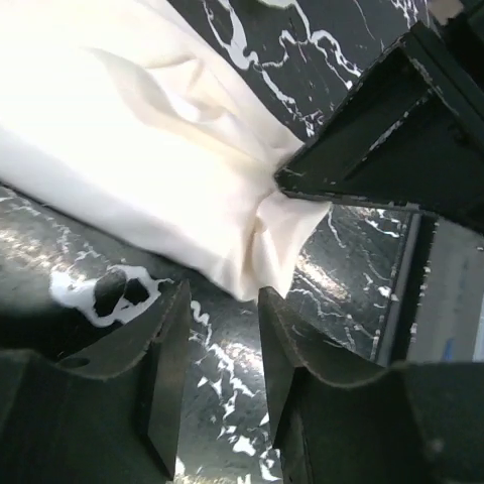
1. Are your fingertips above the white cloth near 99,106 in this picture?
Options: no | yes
no
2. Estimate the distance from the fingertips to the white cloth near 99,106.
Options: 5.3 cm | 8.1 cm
8.1 cm
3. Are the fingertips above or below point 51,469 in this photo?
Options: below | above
above
